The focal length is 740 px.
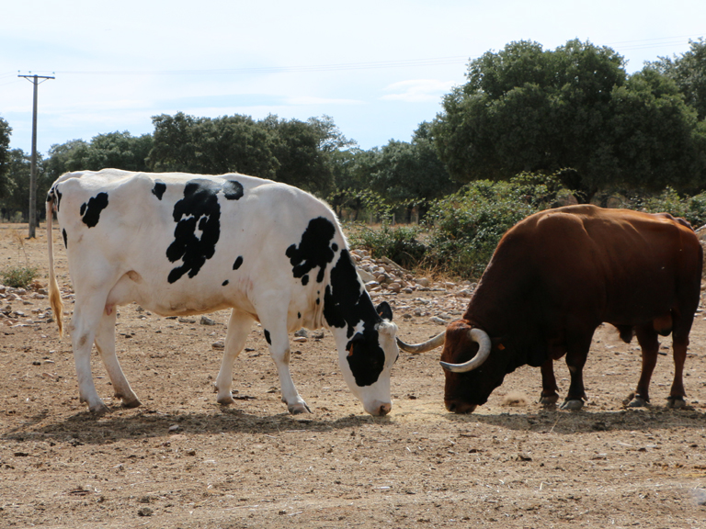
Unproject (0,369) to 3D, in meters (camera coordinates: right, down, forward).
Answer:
(-3.89, 1.16, 8.32)

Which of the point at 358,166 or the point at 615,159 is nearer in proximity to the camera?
the point at 615,159

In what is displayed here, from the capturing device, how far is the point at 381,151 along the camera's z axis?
6224cm

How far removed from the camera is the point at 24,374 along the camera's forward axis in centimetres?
818

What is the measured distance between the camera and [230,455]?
518 centimetres

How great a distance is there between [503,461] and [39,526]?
2.88 metres

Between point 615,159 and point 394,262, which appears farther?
point 615,159

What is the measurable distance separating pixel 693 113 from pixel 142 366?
1154 inches

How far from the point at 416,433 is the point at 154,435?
2037 mm

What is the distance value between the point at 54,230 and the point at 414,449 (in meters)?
41.5

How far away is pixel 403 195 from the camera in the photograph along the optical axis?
54196 mm

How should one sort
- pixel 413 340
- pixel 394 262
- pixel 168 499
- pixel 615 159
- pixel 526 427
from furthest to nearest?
pixel 615 159, pixel 394 262, pixel 413 340, pixel 526 427, pixel 168 499

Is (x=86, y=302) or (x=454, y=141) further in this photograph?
(x=454, y=141)

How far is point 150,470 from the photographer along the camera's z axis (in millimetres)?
4858

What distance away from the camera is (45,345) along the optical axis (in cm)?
970

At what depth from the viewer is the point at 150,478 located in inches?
184

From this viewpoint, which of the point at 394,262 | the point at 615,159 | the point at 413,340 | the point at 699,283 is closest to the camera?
the point at 699,283

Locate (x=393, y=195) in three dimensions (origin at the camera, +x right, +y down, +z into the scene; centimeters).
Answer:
(301, -509, 5440)

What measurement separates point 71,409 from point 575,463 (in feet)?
14.6

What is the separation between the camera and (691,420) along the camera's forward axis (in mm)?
6353

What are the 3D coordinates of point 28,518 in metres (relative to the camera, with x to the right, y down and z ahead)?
(-1.71, 1.34, 3.96)

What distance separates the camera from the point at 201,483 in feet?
14.9

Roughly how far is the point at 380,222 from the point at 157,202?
14.5 m
